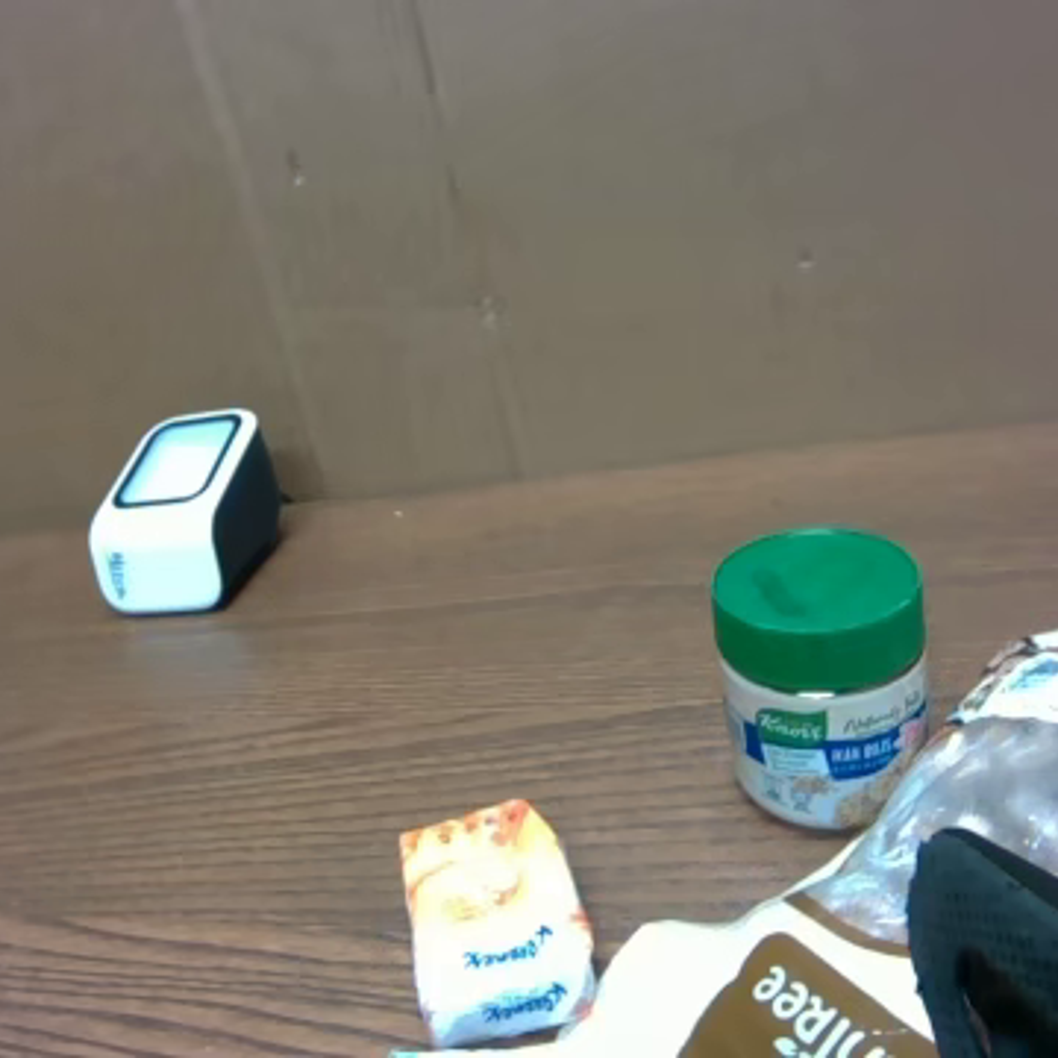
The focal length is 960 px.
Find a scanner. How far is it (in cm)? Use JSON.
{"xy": [183, 506], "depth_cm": 57.6}
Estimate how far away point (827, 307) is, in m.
0.56
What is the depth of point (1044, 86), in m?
0.48
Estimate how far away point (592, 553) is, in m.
0.54
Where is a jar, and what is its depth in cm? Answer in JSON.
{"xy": [815, 674], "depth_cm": 29.3}
